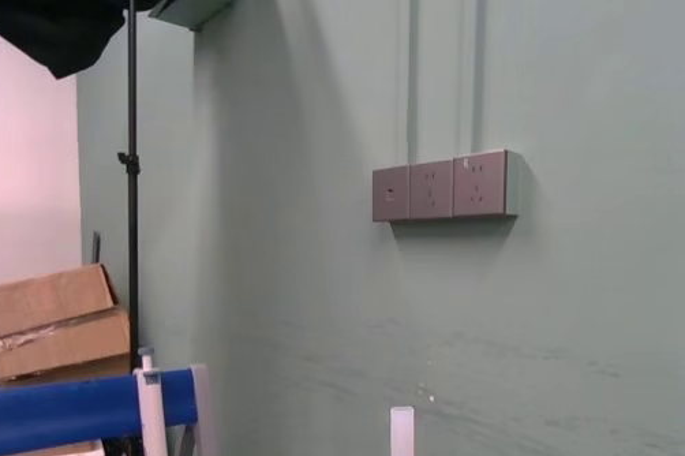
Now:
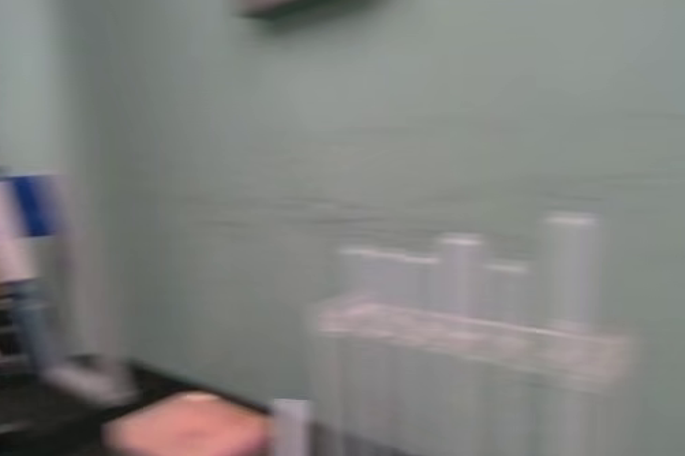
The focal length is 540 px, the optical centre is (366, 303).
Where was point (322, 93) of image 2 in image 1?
[440, 299]
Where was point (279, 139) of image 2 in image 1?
[393, 328]
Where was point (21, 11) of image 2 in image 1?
[189, 170]
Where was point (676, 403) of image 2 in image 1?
out of view
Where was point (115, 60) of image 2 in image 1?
[258, 226]
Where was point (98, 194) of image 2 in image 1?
[223, 330]
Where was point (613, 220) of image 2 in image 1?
out of view
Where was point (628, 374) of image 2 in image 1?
out of view
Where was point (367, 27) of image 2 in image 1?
[489, 254]
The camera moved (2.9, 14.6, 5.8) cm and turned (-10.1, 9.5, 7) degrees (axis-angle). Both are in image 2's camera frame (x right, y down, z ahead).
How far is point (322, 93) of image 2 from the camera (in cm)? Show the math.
Match in image 1: (440, 299)
Lens distortion: small
Corrected for the turn = (440, 299) rotated by (10.1, -9.5, -7) degrees = (344, 200)
Disparity in y = 200 - 93 = 107 px
Pixels from centre = 200 - 303 = -103 px
Depth = (focal length * move down - pixels from centre * move ahead) / disparity = (540 * 14.6 - (-103) * 5.8) / 107 = (7884 - (-597.4)) / 107 = 8481.4 / 107 = 79.3 cm
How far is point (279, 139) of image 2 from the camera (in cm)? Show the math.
Match in image 1: (393, 328)
Lens distortion: small
Corrected for the turn = (393, 328) rotated by (10.1, -9.5, -7) degrees = (300, 234)
Disparity in y = 234 - 139 = 95 px
Pixels from centre = 234 - 303 = -69 px
Depth = (focal length * move down - pixels from centre * move ahead) / disparity = (540 * 14.6 - (-69) * 5.8) / 95 = (7884 - (-400.2)) / 95 = 8284.2 / 95 = 87.2 cm
